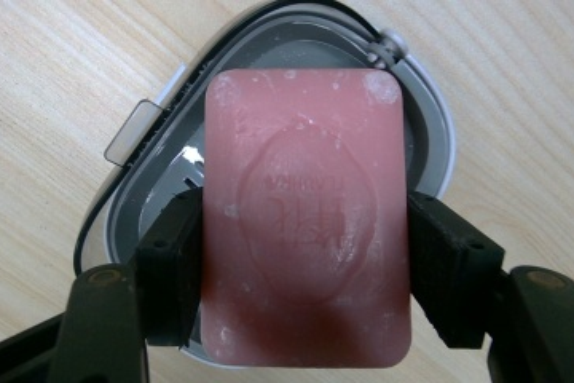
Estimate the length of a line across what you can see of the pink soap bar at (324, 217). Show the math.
Physical span ≈ 4.9 cm
Opposite edges: (204, 217), (405, 217)
Apparent span = 405 − 204 = 201 px
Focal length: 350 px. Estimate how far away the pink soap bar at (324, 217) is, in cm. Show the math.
Depth = focal length × physical span / apparent span = 350 × 4.9 / 201 = 8.5 cm
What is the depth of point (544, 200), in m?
0.161
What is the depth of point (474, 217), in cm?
16.5
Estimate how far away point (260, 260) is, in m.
0.084
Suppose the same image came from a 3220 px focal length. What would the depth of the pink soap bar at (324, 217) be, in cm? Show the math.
Depth = focal length × physical span / apparent span = 3220 × 4.9 / 201 = 78.5 cm
